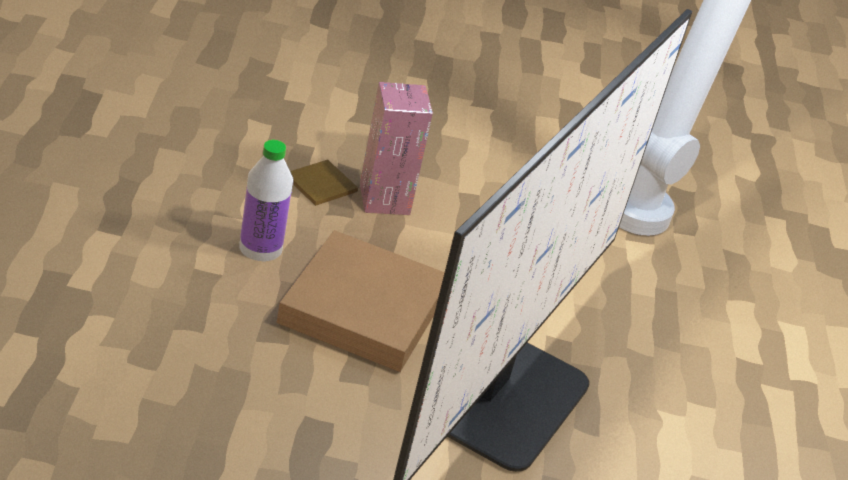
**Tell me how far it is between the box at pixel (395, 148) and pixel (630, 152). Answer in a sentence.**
The real-world distance between the box at pixel (395, 148) and pixel (630, 152) is approximately 0.37 m.

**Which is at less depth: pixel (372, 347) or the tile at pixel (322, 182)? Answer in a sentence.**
Of pixel (372, 347) and the tile at pixel (322, 182), the one in front from the camera's view is pixel (372, 347).

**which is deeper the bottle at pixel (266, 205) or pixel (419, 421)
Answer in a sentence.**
Given the bottle at pixel (266, 205) and pixel (419, 421), the farther one from the lens is the bottle at pixel (266, 205).

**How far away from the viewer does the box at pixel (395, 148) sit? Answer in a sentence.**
The range from the camera to the box at pixel (395, 148) is 2.00 m.

